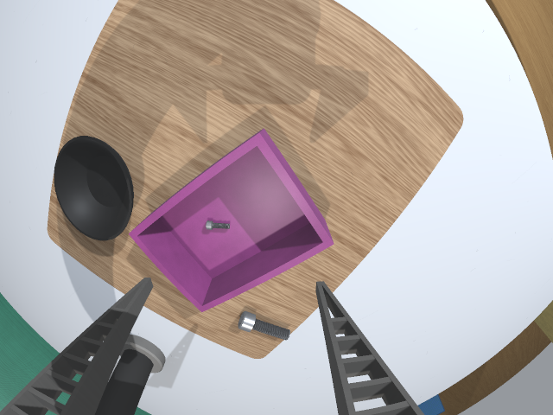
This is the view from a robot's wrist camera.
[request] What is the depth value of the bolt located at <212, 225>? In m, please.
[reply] 0.255
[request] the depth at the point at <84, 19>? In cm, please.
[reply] 17.7
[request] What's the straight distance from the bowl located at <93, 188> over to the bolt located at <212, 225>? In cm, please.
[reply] 15.6
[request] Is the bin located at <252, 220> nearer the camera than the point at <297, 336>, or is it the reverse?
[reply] bin located at <252, 220>
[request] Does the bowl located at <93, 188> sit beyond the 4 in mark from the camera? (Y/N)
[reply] Y
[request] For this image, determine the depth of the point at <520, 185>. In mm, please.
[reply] 240
